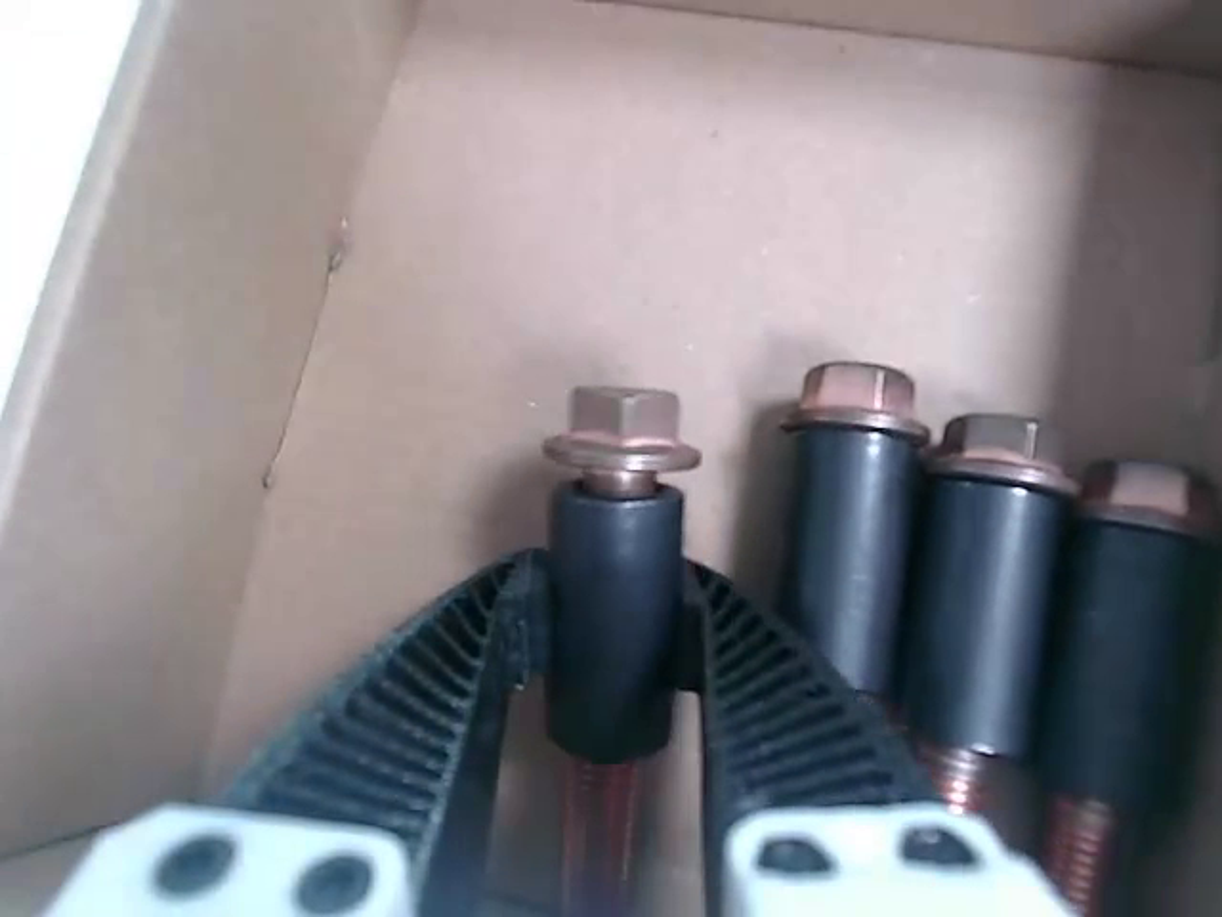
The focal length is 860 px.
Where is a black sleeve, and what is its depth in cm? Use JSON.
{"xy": [852, 554], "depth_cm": 11.5}
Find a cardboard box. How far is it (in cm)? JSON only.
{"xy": [230, 383], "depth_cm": 13.2}
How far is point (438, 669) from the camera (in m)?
0.104
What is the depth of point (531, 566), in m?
0.122
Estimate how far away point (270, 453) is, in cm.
14.5
